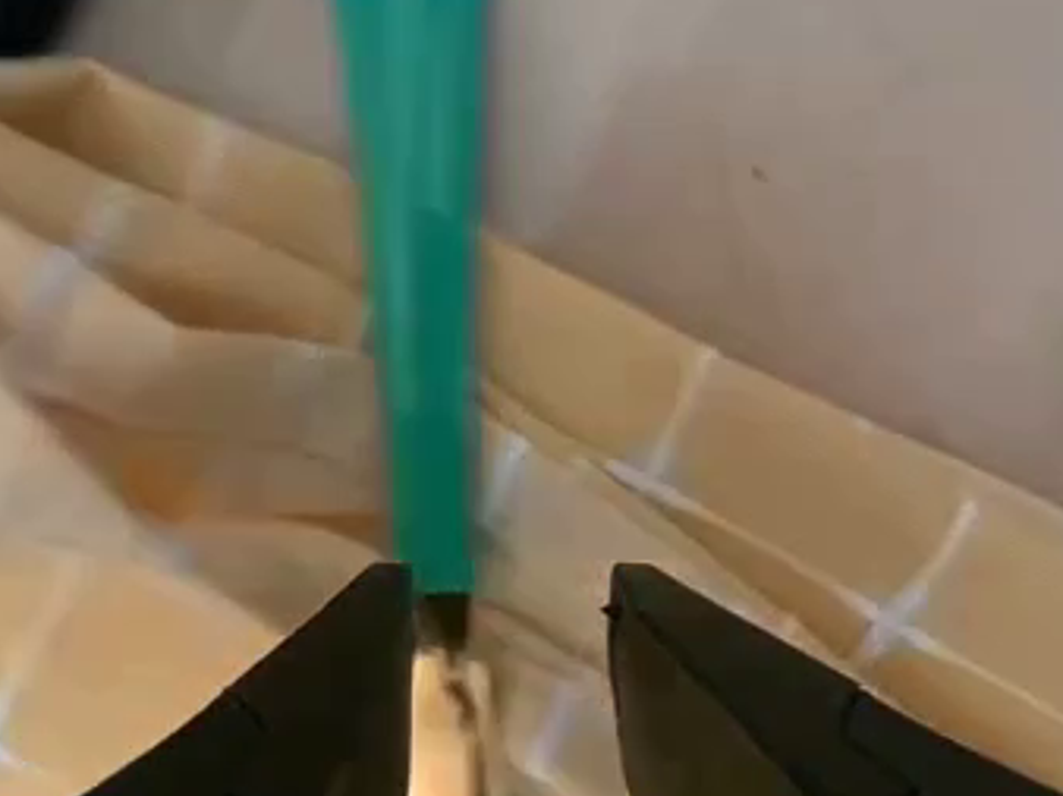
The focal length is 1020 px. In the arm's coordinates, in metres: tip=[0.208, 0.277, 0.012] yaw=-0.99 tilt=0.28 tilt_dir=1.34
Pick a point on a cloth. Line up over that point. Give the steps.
Cloth: pixel (58, 501)
Going straight down, the gripper lands at: (531, 597)
Error right in the picture ≈ -0.051 m
Error up in the picture ≈ 0.010 m
Picture right, in the arm's axes = (cos(yaw), sin(yaw)) = (cos(-0.99), sin(-0.99)) = (0.549, -0.836)
Picture up, in the arm's axes = (-sin(yaw), cos(yaw)) = (0.836, 0.549)
Move = error right × picture right + error up × picture up = -0.051 × (0.549, -0.836) + 0.010 × (0.836, 0.549) = (-0.020, 0.048) m
Target = tip + move = (0.208, 0.277) + (-0.020, 0.048) = (0.188, 0.325) m
Distance to move = √((-0.020)² + 0.048²) = 0.052 m
Lined up before the move (within 0.02 m)? 0.052 ≥ 0.02, so no
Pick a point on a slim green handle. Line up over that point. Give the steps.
Slim green handle: pixel (394, 55)
Going straight down, the gripper lands at: (531, 597)
Error right in the picture ≈ -0.017 m
Error up in the picture ≈ 0.060 m
Picture right, in the arm's axes = (cos(yaw), sin(yaw)) = (cos(-0.99), sin(-0.99)) = (0.549, -0.836)
Picture up, in the arm's axes = (-sin(yaw), cos(yaw)) = (0.836, 0.549)
Move = error right × picture right + error up × picture up = -0.017 × (0.549, -0.836) + 0.060 × (0.836, 0.549) = (0.041, 0.047) m
Target = tip + move = (0.208, 0.277) + (0.041, 0.047) = (0.249, 0.324) m
Distance to move = √(0.041² + 0.047²) = 0.062 m
Lined up before the move (within 0.02 m)? 0.062 ≥ 0.02, so no
